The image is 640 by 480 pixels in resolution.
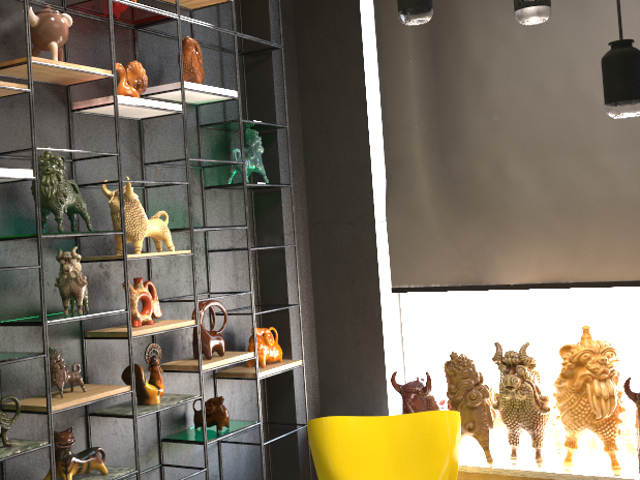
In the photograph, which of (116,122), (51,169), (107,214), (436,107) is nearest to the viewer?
(51,169)

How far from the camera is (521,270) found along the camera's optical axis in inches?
193

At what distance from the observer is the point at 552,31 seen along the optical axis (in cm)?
480

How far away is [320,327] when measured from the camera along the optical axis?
5.49 m

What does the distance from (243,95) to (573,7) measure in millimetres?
1839

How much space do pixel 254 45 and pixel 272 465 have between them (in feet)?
7.99

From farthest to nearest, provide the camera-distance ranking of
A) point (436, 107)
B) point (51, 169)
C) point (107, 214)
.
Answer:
point (436, 107)
point (107, 214)
point (51, 169)

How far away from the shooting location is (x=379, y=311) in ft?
17.4

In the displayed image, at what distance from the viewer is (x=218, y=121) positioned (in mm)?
5028

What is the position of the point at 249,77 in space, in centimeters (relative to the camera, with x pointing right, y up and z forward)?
(-41, 95, 531)

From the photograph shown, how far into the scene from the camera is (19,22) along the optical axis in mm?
3722

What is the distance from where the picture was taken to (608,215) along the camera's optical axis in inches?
185

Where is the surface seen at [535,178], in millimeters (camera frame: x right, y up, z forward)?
(1111, 322, 4860)

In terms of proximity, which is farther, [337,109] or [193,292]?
[337,109]

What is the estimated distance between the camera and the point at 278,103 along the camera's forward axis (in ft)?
17.3

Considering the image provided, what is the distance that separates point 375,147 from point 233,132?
2.77 ft

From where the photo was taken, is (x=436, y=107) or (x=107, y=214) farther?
(x=436, y=107)

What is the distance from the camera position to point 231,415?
4981 mm

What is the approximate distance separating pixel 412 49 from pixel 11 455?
10.2 ft

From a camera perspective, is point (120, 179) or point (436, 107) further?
point (436, 107)

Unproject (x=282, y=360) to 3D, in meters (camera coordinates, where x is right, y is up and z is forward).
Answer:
(-0.21, -0.68, 5.20)

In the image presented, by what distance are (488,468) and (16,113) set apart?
2.66m

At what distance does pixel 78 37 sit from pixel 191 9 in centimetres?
95
